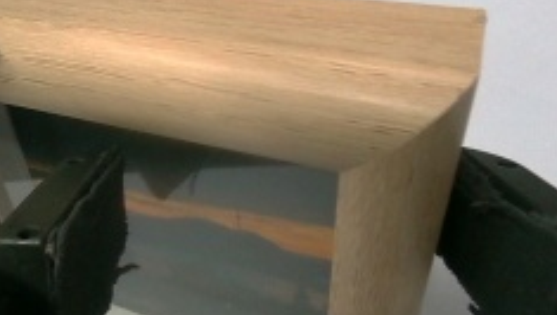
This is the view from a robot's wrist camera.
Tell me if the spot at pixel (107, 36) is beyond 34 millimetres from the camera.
Yes
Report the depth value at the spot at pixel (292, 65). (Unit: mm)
Approx. 65 millimetres
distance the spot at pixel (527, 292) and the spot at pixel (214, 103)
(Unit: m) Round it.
Approx. 0.05 metres
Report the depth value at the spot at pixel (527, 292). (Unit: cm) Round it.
Approx. 7 centimetres
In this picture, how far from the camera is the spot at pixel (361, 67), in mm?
Approx. 65 millimetres
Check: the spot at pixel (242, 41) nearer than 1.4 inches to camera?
No
